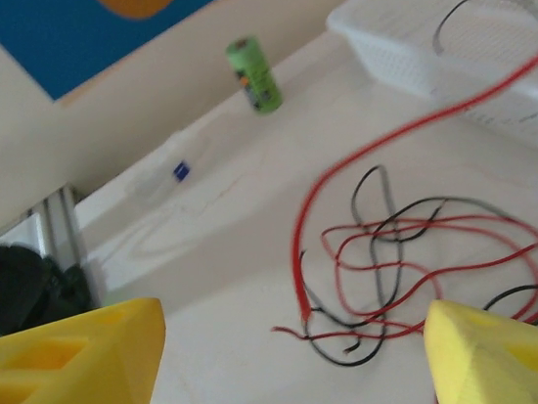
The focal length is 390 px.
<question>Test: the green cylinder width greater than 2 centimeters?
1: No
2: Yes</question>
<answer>2</answer>
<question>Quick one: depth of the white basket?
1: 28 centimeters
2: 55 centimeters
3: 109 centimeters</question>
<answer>2</answer>
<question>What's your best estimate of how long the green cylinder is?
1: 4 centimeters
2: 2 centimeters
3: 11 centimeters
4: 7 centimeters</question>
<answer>3</answer>
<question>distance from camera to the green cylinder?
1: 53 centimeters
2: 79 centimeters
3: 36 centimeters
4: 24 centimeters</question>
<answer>1</answer>
